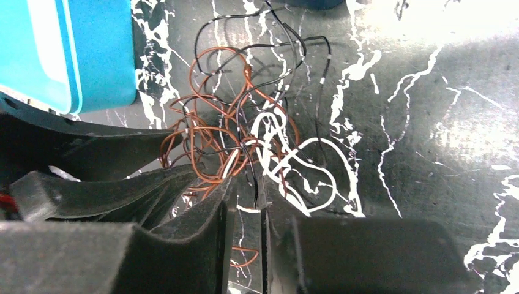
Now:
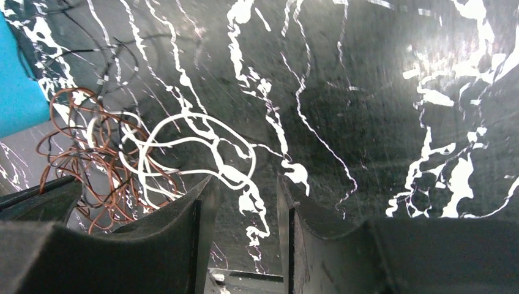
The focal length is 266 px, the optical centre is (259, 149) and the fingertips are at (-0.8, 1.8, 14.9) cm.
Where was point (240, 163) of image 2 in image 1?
[304, 195]
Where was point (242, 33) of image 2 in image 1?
[349, 88]
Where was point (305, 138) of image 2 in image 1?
[376, 192]
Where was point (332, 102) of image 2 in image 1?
[415, 169]
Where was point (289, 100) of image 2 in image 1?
[374, 155]
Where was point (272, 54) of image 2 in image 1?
[372, 113]
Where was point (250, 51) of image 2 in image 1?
[352, 104]
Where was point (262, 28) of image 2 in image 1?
[370, 90]
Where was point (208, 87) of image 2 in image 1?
[299, 122]
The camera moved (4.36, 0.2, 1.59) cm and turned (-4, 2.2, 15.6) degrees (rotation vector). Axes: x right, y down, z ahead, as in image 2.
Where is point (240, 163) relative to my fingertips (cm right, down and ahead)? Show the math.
Match in image 1: (304, 195)
Lens distortion: small
Without the rotation = (304, 195) rotated by (4, -2.2, -15.6) degrees = (301, 164)
Parallax in x = 301 - 240 = 61 px
Pixels from centre = 301 - 259 = 42 px
Depth = (focal length * move right - pixels from centre * move ahead) / parallax = (266 * 4.36 - 42 * 1.59) / 61 = (1159.76 - 66.78) / 61 = 1092.98 / 61 = 17.9 cm
Right of the camera = (x - centre x) * depth / focal length = (240 - 259) * 17.9 / 266 = -1.3 cm
Down from the camera = (y - centre y) * depth / focal length = (163 - 149) * 17.9 / 266 = 0.9 cm
Offset = (right, down, depth) - fingertips = (-1.3, 0.9, 17.9) - (-0.8, 1.8, 14.9) = (-0.5, -0.9, 3.0) cm
If I closed now, would that point be between the fingertips? no
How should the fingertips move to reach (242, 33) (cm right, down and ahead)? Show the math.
Match in image 1: (349, 88)
Lens distortion: small
Without the rotation = (349, 88) rotated by (4, -2.2, -15.6) degrees = (317, 48)
Parallax in x = 317 - 242 = 75 px
Pixels from centre = 317 - 259 = 58 px
Depth = (focal length * move right - pixels from centre * move ahead) / parallax = (266 * 4.36 - 58 * 1.59) / 75 = (1159.76 - 92.22) / 75 = 1067.54 / 75 = 14.2 cm
Right of the camera = (x - centre x) * depth / focal length = (242 - 259) * 14.2 / 266 = -0.9 cm
Down from the camera = (y - centre y) * depth / focal length = (33 - 149) * 14.2 / 266 = -6.2 cm
Offset = (right, down, depth) - fingertips = (-0.9, -6.2, 14.2) - (-0.8, 1.8, 14.9) = (-0.1, -8.0, -0.7) cm
If I closed now, would that point be between the fingertips? no
